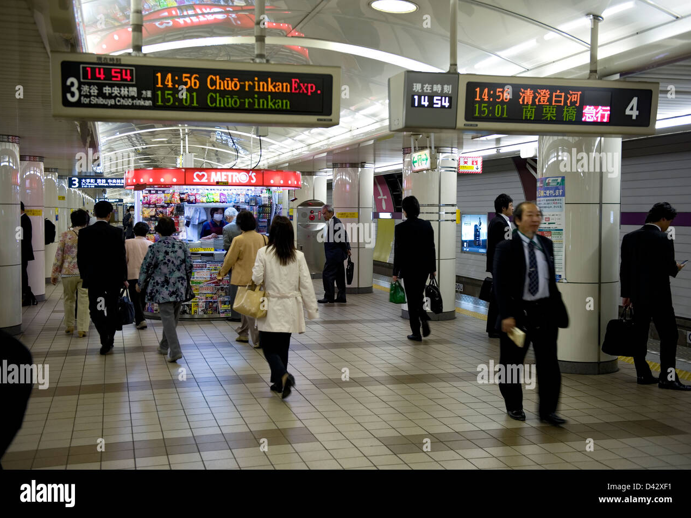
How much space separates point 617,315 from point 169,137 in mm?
13715

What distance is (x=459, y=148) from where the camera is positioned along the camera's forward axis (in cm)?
1190

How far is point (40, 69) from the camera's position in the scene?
5713mm

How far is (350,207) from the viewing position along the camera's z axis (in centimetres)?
1458

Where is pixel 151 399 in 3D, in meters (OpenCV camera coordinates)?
(-1.77, 1.28, 5.86)

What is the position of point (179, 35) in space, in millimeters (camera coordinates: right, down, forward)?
(-2106, -2844, 8166)

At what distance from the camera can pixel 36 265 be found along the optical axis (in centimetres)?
1261

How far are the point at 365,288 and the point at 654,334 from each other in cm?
649

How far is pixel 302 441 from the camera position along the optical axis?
15.7 ft

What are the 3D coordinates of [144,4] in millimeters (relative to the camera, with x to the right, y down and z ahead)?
(-2214, -2807, 7096)

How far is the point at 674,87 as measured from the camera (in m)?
6.47

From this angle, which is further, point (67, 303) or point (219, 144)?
point (219, 144)

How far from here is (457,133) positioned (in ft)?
30.3

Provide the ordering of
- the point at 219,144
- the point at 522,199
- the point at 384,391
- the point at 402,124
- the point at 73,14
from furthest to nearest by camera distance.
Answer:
the point at 219,144, the point at 522,199, the point at 384,391, the point at 402,124, the point at 73,14

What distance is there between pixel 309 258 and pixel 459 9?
11.6 meters

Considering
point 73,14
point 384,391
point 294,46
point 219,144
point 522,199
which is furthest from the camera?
point 219,144

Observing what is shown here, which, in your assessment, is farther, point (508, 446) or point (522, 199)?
point (522, 199)

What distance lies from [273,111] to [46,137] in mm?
6857

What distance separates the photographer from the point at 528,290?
5.10 meters

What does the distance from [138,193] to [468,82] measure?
721cm

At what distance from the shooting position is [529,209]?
515 centimetres

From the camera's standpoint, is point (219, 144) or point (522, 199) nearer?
point (522, 199)

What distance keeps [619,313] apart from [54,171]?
14.8 metres
